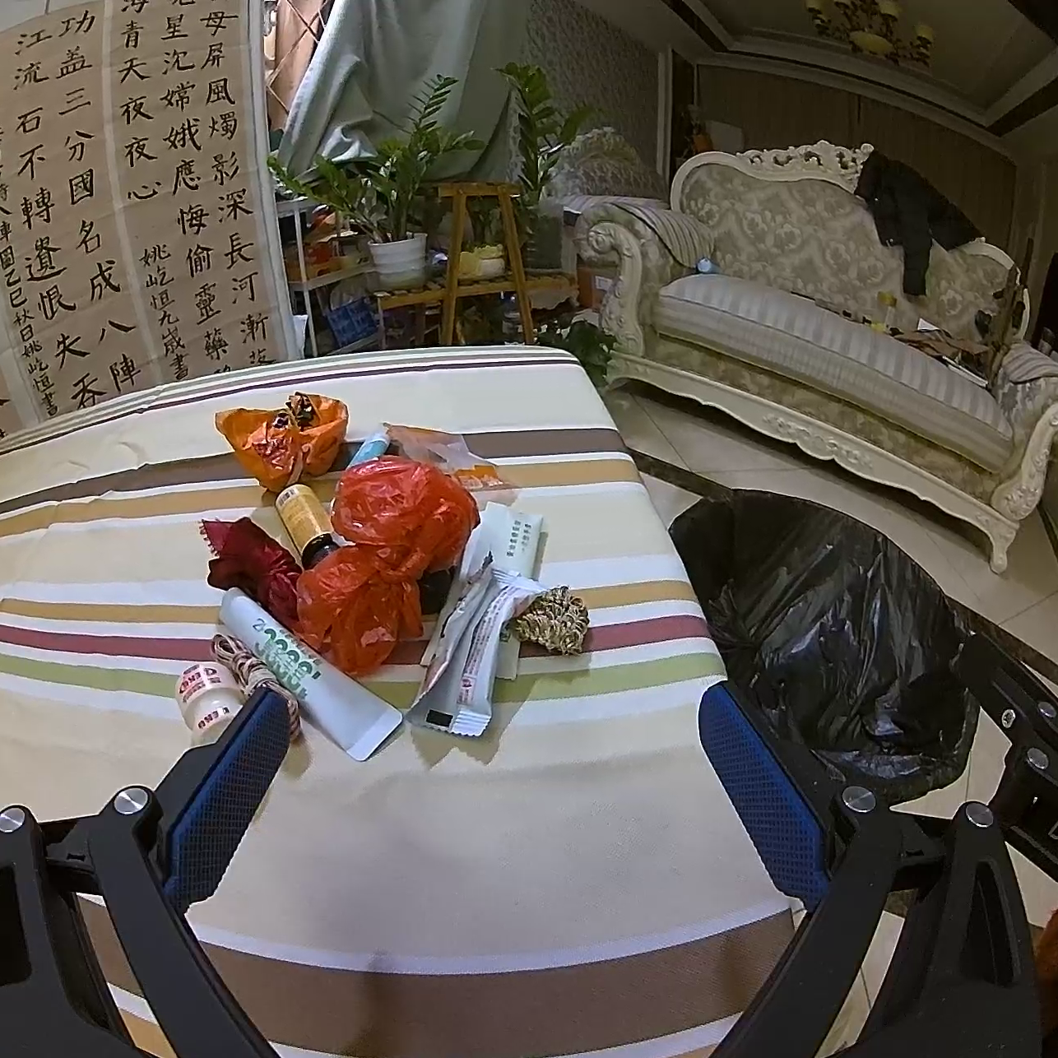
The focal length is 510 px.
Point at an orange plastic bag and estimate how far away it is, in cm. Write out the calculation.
Position in the image: (410, 517)
Endpoints: (326, 657), (427, 465)
Apparent size = √((427 − 326)² + (657 − 465)²) = 217 px
True size ≈ 8.0 cm
Distance from the camera = focal length × true size / apparent size = 510 × 8.0 / 217 = 18.8 cm
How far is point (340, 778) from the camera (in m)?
0.154
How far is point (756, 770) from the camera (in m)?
0.079
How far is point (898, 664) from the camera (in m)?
0.303
